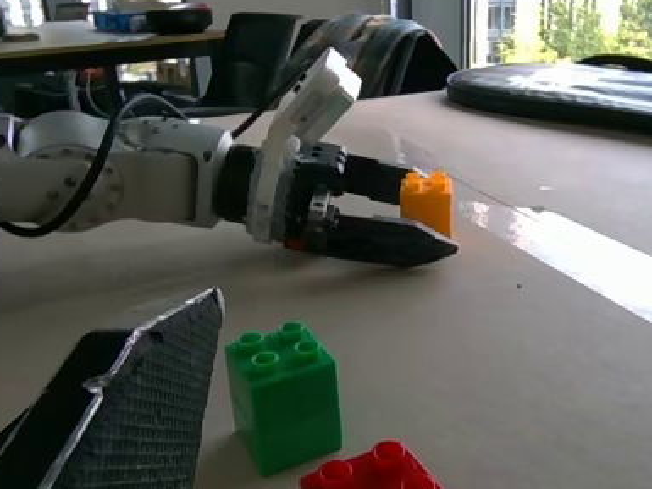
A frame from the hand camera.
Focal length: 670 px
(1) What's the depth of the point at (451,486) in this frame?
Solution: Looks like 220 millimetres.
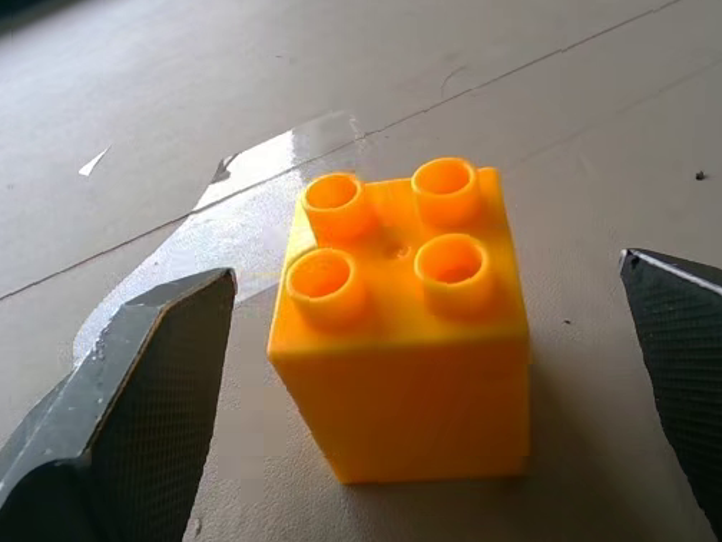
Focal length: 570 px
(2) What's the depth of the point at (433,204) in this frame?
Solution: Looks like 82 millimetres.
